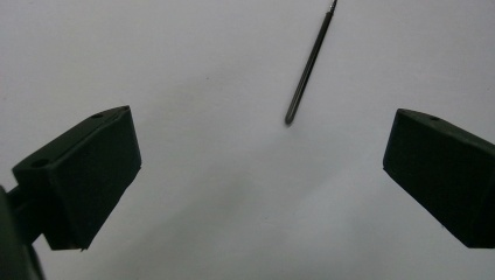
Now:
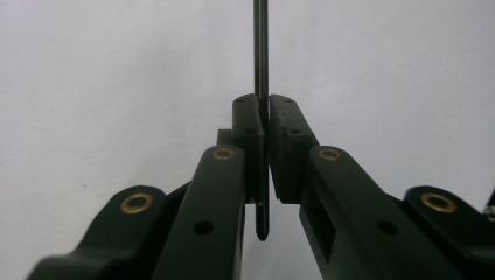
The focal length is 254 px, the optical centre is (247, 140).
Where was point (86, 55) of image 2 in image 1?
out of view
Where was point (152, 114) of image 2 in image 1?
[275, 47]
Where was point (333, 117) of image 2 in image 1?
[427, 96]
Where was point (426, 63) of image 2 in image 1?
out of view
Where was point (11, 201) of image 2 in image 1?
[147, 69]
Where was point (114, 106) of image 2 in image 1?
[246, 33]
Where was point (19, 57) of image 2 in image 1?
out of view
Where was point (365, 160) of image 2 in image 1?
hidden
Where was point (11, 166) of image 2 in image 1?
[155, 46]
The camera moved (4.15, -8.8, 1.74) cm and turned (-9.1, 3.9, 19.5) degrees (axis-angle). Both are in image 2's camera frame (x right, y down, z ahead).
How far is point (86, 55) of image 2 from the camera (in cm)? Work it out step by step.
Match in image 1: out of view, so can't triangulate
Estimated depth ≈ 18.2 cm
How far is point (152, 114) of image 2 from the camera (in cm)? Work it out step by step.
Match in image 1: (275, 47)
Lens distortion: small
Corrected for the turn = (275, 47) rotated by (9.1, -3.9, -19.5) degrees = (217, -3)
Disparity in y = -3 - 114 = -117 px
Pixels from centre = -3 - 140 = -143 px
Depth = (focal length * move down - pixels from centre * move ahead) / disparity = (254 * (-8.8) - (-143) * 1.74) / (-117) = (-2235.2 - (-248.82)) / (-117) = -1986.38 / (-117) = 17.0 cm
